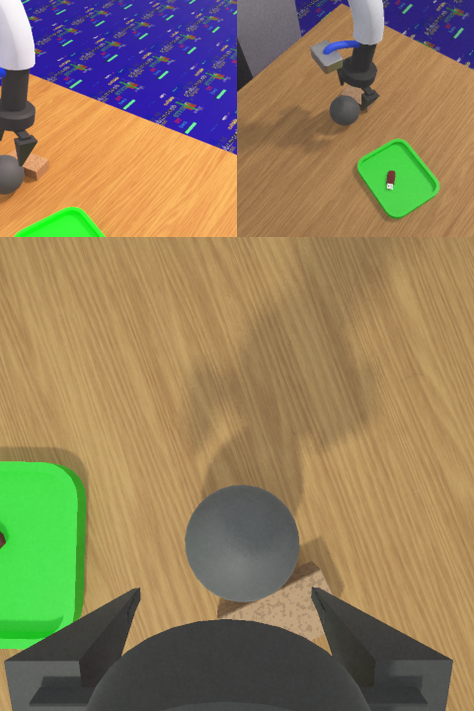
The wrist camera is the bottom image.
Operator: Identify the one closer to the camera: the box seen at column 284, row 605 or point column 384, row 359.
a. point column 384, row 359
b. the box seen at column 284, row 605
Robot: b
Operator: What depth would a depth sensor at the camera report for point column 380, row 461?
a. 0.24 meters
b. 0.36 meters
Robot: a
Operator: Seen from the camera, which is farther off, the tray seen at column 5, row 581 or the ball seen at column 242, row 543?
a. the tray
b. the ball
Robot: a
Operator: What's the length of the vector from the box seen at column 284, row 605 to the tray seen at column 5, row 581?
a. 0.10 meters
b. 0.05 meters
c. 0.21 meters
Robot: c
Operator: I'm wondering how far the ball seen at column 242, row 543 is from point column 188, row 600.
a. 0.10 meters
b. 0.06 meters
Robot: a
